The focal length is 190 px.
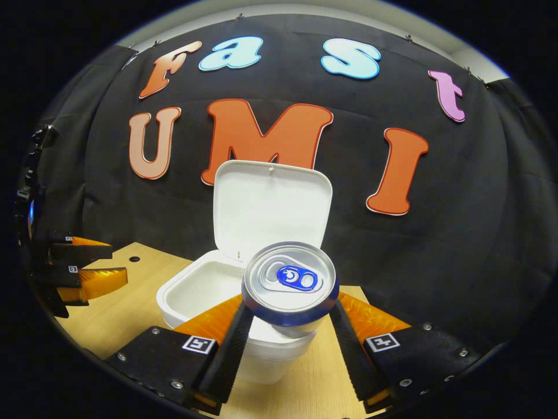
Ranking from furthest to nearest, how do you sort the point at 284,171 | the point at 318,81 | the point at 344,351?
the point at 318,81 → the point at 284,171 → the point at 344,351

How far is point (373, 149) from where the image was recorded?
1.382ft

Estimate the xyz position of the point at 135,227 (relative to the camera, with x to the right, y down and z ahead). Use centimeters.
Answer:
(-66.1, 8.5, 65.9)

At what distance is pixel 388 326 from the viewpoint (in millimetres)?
73

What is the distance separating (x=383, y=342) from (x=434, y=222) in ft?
2.011

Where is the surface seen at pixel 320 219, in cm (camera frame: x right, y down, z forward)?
(6.2, 1.6, 27.3)

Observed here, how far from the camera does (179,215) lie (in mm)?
587

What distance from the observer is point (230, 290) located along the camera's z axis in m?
0.330

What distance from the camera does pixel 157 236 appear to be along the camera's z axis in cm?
65.0

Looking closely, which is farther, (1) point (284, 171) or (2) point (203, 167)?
(2) point (203, 167)

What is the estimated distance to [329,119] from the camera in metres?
0.406

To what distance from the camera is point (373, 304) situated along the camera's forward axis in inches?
23.04

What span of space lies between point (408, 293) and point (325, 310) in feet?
2.209

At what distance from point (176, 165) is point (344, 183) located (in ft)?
1.685

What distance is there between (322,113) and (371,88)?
0.577ft

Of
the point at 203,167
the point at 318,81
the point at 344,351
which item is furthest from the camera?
the point at 203,167

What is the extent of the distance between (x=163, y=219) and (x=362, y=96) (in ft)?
2.605

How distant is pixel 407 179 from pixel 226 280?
1.759ft

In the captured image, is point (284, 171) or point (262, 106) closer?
point (284, 171)

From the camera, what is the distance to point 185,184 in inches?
21.21

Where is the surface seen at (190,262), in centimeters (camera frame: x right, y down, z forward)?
(-36.0, 23.7, 66.3)

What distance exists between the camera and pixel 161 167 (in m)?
0.525

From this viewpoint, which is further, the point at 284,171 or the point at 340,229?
the point at 340,229
